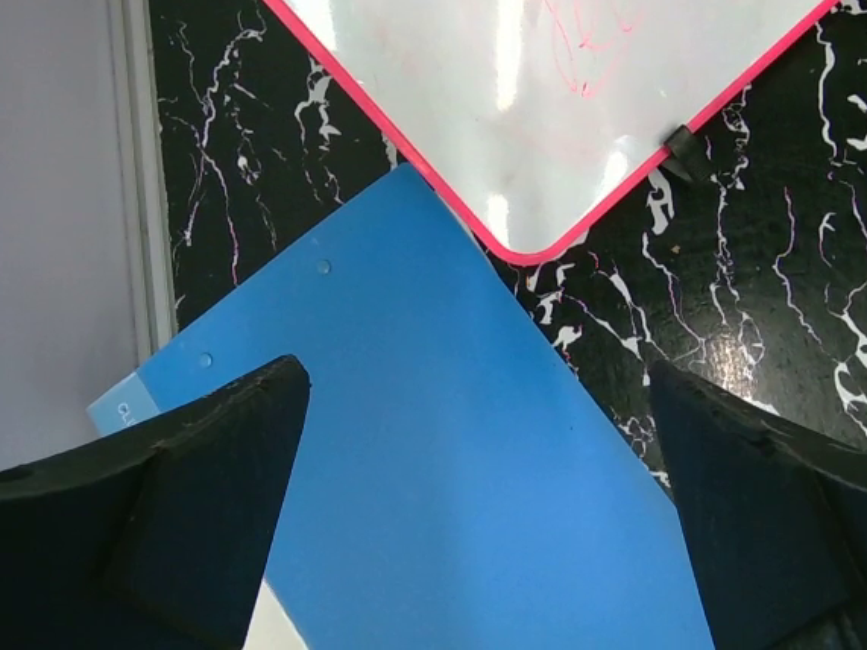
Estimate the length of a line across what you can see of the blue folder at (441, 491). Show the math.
Actual span ≈ 19.8 cm
Edges: (288, 611), (579, 384)
Apparent span = √((579 - 288)² + (611 - 384)²) = 369 px
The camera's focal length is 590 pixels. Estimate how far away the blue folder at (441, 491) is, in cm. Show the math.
Distance = focal length · actual span / apparent span = 590 · 19.8 / 369 = 31.7 cm
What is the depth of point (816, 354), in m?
0.298
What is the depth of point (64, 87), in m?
0.374
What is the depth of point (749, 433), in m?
0.096
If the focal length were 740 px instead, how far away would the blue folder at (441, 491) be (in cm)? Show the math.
Distance = focal length · actual span / apparent span = 740 · 19.8 / 369 = 39.7 cm
